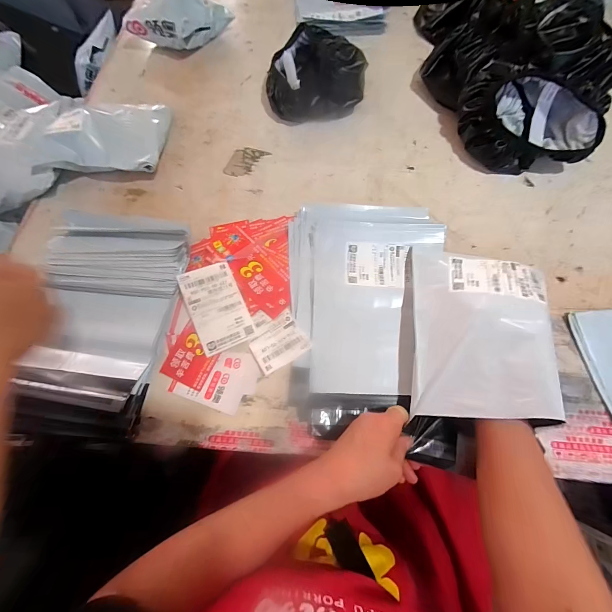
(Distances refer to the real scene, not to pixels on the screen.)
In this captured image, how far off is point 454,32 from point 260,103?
0.385 meters

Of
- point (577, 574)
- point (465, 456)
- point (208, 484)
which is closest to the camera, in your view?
point (577, 574)

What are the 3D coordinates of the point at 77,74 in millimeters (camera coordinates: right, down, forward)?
(-592, -601, 769)

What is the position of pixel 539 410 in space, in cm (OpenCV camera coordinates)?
(22.2, 9.9, 28.2)

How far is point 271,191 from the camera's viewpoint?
0.523 m

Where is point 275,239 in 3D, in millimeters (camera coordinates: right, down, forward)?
(-48, -107, 476)

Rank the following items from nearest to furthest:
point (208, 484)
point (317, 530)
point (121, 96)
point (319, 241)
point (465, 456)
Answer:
point (465, 456) < point (317, 530) < point (319, 241) < point (208, 484) < point (121, 96)

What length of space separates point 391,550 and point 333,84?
71.9 centimetres

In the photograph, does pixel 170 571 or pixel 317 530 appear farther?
pixel 317 530

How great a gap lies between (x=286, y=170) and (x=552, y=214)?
457 mm

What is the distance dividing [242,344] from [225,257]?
14.2 centimetres

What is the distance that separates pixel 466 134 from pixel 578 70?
245mm

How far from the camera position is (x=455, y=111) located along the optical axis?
572mm

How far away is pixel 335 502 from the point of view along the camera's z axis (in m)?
0.294

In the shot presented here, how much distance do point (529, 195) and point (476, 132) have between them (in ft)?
0.462

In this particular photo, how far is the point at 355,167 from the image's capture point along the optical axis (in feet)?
1.765

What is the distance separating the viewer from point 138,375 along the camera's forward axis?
37.5 cm

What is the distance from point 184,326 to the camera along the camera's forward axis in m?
0.431

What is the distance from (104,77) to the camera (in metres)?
0.605

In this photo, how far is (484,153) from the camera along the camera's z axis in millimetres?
501

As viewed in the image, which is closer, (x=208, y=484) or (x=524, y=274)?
(x=524, y=274)

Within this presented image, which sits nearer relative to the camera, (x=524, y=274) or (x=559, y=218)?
(x=524, y=274)

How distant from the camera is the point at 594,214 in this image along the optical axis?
19.20 inches
